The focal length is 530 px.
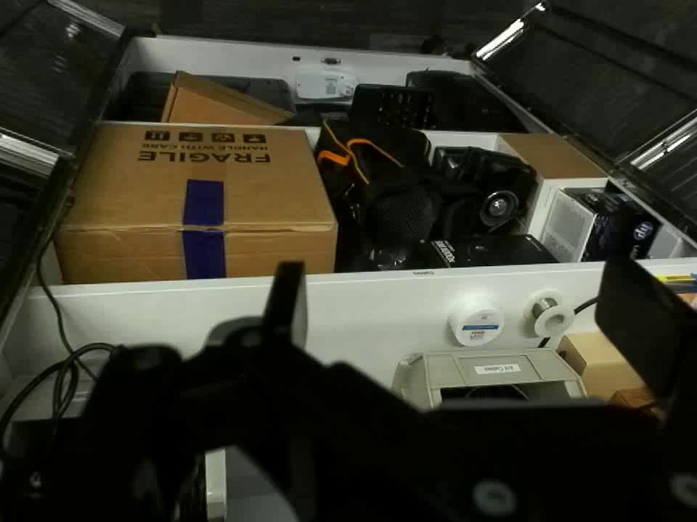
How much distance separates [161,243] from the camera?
0.646 m

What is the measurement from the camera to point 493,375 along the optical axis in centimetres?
65.9

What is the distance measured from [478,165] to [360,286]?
14.76 inches

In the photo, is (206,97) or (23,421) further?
(206,97)

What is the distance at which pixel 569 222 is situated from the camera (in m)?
0.857

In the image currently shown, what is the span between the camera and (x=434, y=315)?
2.161 feet

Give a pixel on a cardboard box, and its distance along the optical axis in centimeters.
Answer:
(146, 195), 69.0 centimeters

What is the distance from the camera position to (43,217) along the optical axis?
0.575m

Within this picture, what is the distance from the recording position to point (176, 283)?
580mm

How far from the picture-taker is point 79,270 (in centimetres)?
64.3

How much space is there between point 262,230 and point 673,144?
716mm

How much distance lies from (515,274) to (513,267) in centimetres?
1.3

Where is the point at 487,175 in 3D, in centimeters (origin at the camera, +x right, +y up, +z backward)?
(22.8, 14.1, -86.4)

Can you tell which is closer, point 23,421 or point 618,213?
point 23,421

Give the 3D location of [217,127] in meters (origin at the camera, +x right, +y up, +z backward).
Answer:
(-0.212, 0.217, -0.880)

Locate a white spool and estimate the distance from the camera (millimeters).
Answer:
(475, 322), 664 millimeters

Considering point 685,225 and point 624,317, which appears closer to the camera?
point 624,317

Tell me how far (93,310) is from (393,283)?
0.323 meters

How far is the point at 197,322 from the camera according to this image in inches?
23.48
